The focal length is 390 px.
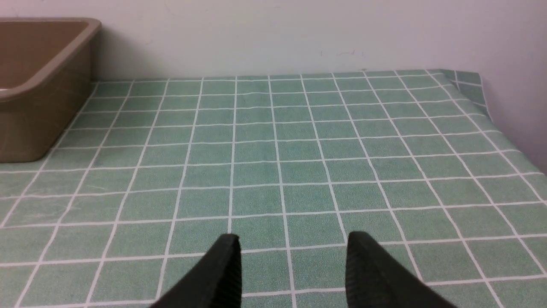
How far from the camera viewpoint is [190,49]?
547mm

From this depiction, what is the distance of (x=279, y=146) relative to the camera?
427 mm

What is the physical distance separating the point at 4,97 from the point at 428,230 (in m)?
0.372

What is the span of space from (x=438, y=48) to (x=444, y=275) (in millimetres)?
398

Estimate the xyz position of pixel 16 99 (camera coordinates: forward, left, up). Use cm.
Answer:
(33.0, 22.5, 5.3)

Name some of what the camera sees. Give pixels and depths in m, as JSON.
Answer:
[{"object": "tablecloth", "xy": [466, 81], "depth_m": 0.588}]

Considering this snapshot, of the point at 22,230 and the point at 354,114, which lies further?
the point at 354,114

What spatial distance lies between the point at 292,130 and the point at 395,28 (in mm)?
236

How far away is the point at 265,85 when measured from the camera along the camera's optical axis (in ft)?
1.812

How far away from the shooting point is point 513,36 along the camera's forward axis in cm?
57.7

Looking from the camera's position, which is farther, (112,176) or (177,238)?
(112,176)

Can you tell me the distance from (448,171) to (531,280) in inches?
5.19

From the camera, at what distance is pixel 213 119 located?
472 mm

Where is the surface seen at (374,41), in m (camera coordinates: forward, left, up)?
(0.564, -0.135, 0.173)

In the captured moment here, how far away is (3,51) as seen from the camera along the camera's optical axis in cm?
49.8

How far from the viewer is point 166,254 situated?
0.998ft

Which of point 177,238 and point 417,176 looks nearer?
point 177,238

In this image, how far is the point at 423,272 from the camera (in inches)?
11.55
